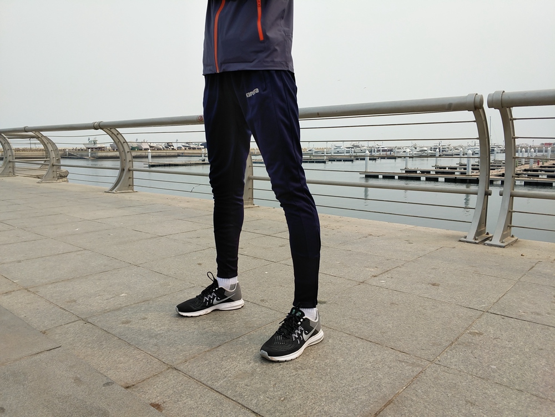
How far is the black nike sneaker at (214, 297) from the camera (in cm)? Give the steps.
Edges: (175, 307), (241, 295)
Real size parallel to the image plane ~ 30.3 cm
Apparent size = sqrt((241 - 175)**2 + (307 - 295)**2) = 67 px
Focal length ~ 400 px
Distance from the camera = focal length * real size / apparent size = 400 * 30.3 / 67 = 180.9 cm
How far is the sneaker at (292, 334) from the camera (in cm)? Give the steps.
Edges: (317, 312), (278, 361)
Real size parallel to the image plane ~ 23.0 cm
Apparent size = sqrt((317 - 278)**2 + (361 - 312)**2) = 63 px
Distance from the camera = focal length * real size / apparent size = 400 * 23.0 / 63 = 146.0 cm
